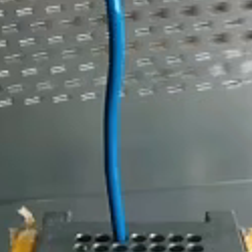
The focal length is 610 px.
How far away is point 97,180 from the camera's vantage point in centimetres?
42.8

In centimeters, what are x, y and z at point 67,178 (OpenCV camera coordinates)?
(-4.2, 3.7, 42.9)

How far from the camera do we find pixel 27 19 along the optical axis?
420mm

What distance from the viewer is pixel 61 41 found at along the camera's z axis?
16.57 inches

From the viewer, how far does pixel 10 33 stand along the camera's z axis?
0.42 metres

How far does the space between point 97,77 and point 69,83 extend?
20 millimetres

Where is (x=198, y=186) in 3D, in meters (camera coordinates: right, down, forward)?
(0.051, 0.043, 0.424)

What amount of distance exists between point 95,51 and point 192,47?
0.217 feet

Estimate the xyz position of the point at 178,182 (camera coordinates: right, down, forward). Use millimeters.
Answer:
(37, 40, 424)

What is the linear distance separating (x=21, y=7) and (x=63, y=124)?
84mm

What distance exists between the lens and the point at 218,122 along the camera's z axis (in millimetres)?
418

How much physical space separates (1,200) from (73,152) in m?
0.06

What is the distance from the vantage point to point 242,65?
0.41 metres

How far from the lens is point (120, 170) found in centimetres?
42.6

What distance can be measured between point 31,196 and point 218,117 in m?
0.14

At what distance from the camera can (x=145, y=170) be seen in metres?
0.42

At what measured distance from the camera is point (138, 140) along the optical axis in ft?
1.39

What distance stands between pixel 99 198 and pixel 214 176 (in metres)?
0.08
